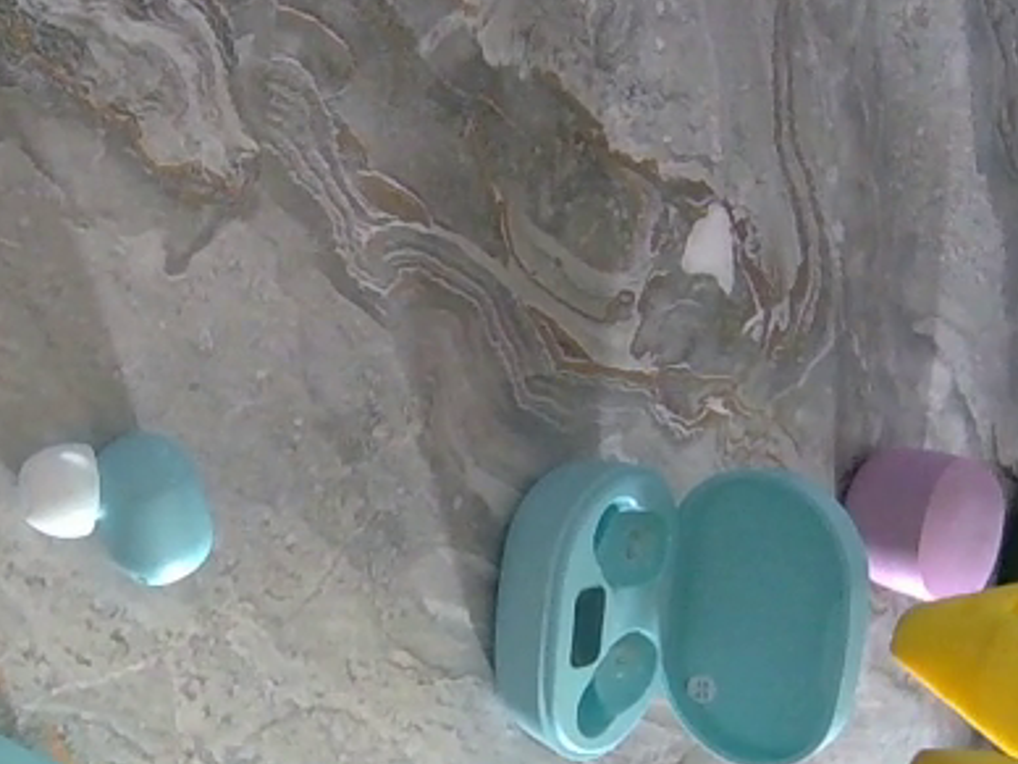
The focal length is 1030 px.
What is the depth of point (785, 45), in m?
0.236
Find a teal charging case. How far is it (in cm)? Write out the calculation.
Pixel: (722, 602)
Edge pixels: (497, 606), (866, 622)
Size in the image = √((866 - 497)² + (622 - 606)²) = 369 px
Physical size ≈ 6.8 cm
Depth = focal length × physical size / size in the image = 1030 × 6.8 / 369 = 19.0 cm
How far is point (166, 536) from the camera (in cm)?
13.8
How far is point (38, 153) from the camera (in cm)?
13.3
